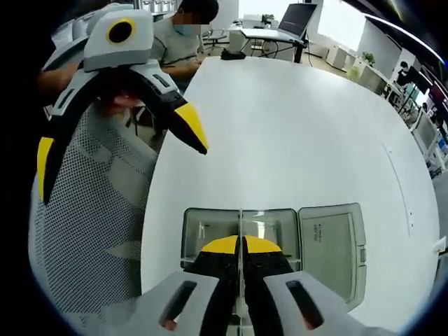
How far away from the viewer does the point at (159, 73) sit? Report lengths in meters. 0.119
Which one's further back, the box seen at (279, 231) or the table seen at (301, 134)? table
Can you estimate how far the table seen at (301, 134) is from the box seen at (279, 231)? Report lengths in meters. 0.191
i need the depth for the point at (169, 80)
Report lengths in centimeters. 12.3
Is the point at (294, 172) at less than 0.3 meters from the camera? Yep
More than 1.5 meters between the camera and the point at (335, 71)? Yep
